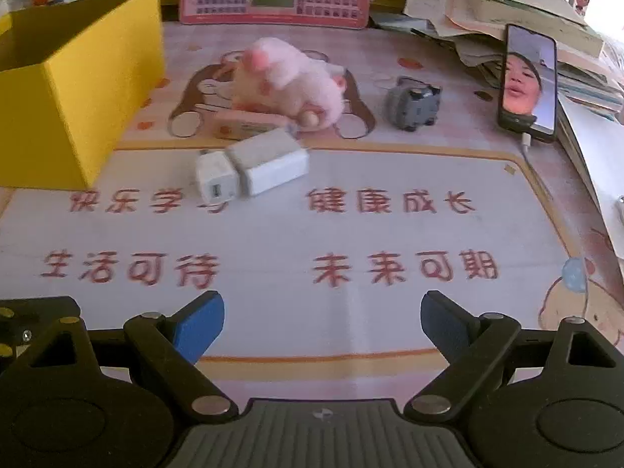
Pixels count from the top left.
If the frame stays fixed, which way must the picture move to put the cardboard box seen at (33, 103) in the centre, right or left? right
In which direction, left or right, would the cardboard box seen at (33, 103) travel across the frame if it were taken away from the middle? left
